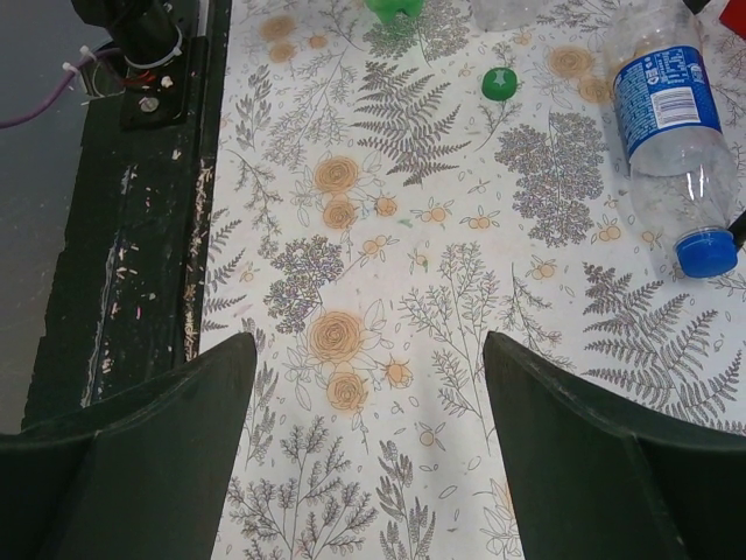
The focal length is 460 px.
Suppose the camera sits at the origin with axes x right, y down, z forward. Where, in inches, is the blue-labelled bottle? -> (8.0, -2.5, 11.6)
